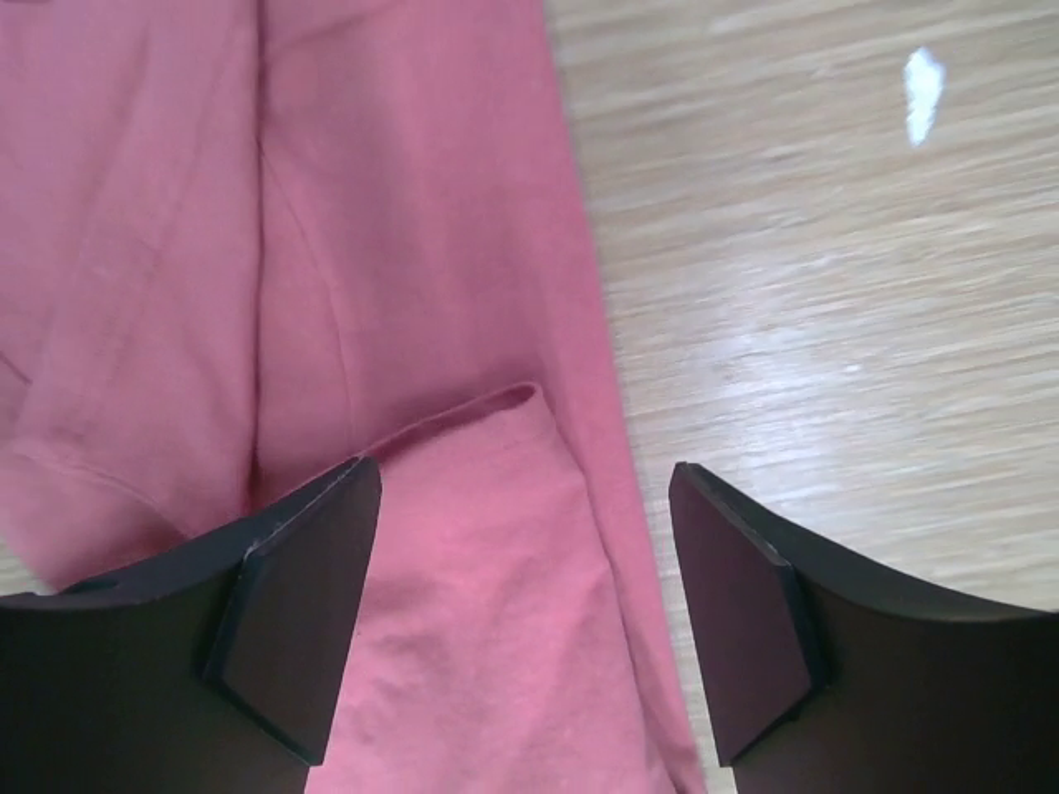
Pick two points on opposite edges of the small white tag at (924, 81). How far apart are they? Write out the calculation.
Real span ≈ 3.0 cm
Opposite edges: (924, 48), (924, 141)
Apparent span = 141 - 48 = 93 px
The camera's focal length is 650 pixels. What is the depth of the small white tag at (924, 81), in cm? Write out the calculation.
Depth = focal length * real span / apparent span = 650 * 3.0 / 93 = 21.0 cm
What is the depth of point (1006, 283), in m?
0.233
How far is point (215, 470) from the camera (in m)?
0.255
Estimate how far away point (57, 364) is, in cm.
25.0
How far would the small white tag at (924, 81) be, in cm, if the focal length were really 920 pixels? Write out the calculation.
Depth = focal length * real span / apparent span = 920 * 3.0 / 93 = 29.7 cm
